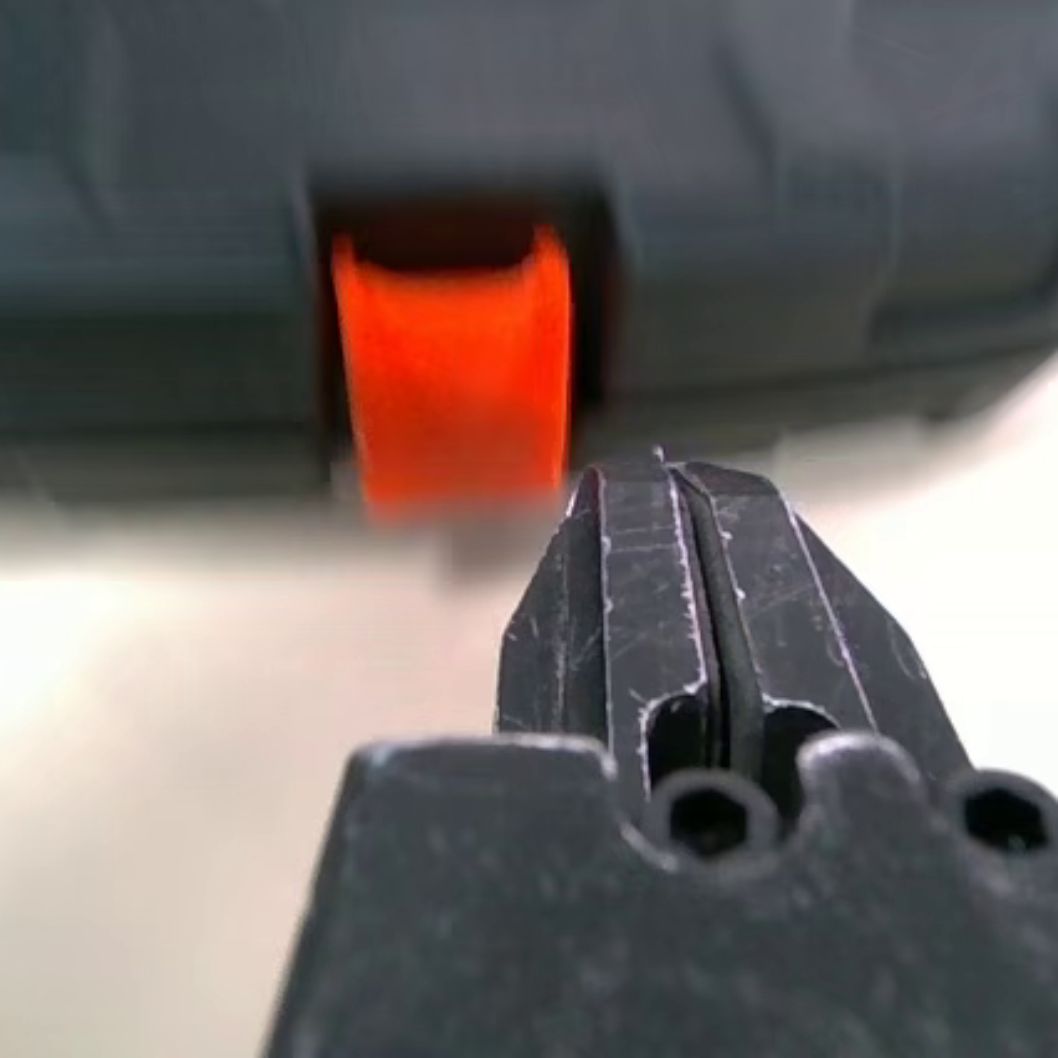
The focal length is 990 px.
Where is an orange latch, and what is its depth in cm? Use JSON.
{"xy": [458, 361], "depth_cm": 11.6}
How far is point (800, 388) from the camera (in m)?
0.148
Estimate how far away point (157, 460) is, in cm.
13.1
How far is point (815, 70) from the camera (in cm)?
13.4
